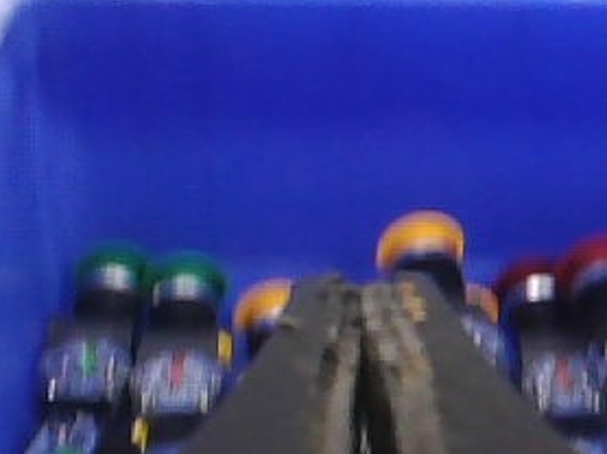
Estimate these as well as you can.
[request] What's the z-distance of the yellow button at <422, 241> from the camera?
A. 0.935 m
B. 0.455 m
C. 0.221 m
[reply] B.
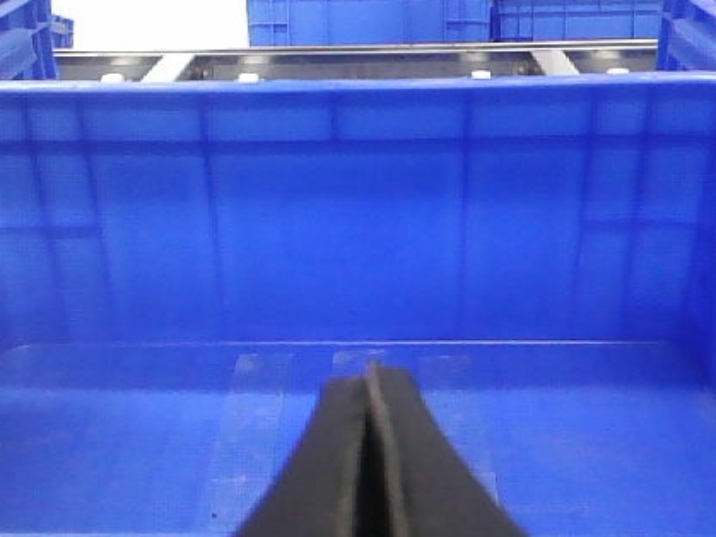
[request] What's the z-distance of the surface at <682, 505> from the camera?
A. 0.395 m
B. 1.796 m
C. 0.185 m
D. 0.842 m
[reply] A.
